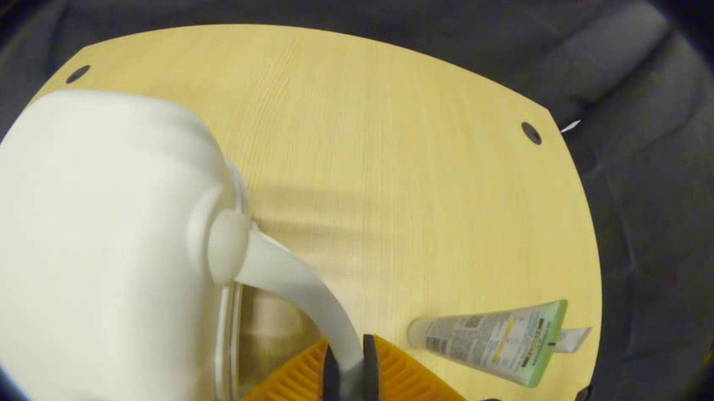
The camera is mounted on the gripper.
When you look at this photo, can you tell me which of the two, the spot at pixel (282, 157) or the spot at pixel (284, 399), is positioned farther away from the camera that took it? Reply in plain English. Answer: The spot at pixel (282, 157), by depth.
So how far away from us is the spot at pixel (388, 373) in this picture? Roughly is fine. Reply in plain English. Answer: The spot at pixel (388, 373) sits about 10 cm away.
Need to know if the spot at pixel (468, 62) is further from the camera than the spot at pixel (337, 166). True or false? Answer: true
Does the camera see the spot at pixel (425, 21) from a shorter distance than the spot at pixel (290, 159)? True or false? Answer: false
